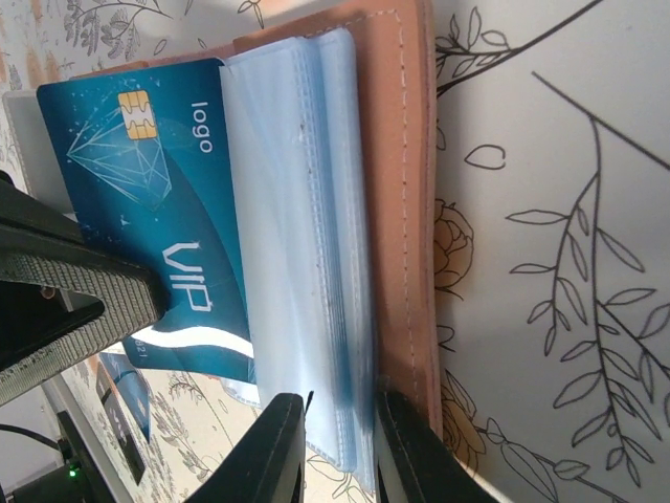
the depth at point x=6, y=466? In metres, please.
Around 0.707 m
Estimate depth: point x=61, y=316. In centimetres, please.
Around 14.1 cm
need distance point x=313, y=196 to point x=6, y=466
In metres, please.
Around 0.885 m
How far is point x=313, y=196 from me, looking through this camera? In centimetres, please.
Around 8.4 cm
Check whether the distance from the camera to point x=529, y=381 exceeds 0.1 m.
No
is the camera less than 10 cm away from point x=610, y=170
Yes
